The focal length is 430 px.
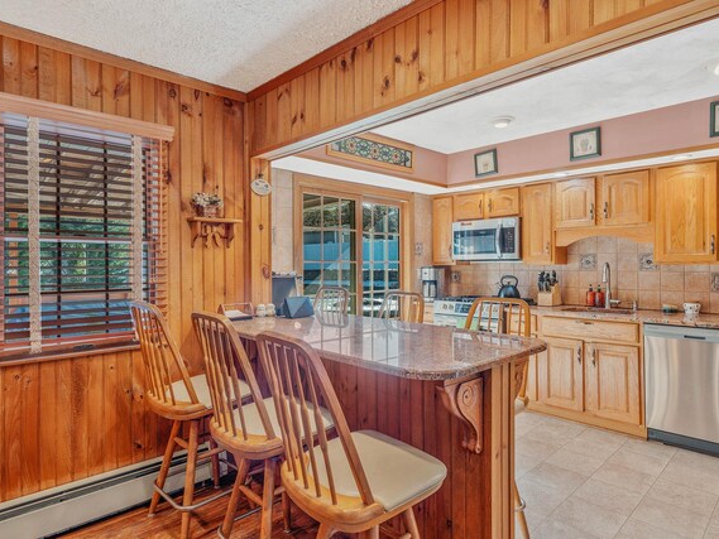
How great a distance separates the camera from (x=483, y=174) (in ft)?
14.2

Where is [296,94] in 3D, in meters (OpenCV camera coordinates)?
(-0.37, -1.03, 2.53)

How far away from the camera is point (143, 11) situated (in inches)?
76.4

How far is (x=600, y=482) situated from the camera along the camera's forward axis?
2.62 meters

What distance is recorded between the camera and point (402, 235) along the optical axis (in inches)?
190

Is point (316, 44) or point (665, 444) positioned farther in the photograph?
point (665, 444)

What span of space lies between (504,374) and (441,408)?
333 millimetres

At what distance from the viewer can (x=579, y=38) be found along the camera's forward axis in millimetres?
1370

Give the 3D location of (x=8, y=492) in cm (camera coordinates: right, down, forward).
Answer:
(-165, 105, 204)

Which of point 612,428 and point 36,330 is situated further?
point 612,428

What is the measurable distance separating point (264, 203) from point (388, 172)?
1.38m

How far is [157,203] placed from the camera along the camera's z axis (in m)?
2.53

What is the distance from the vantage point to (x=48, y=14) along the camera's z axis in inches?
77.2

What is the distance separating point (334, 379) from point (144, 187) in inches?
61.1

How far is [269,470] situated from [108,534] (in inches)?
43.8

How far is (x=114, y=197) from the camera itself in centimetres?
240

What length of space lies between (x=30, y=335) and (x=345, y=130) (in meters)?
1.87

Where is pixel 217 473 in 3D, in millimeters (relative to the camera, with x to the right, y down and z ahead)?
(-829, 1200, 2541)

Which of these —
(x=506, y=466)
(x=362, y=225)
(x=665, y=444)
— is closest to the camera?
(x=506, y=466)

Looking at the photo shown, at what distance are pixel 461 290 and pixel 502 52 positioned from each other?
374 centimetres

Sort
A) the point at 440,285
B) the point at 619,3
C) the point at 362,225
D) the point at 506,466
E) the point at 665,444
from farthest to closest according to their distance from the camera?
the point at 440,285
the point at 362,225
the point at 665,444
the point at 506,466
the point at 619,3

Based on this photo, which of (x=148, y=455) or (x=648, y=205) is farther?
(x=648, y=205)

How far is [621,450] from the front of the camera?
311cm
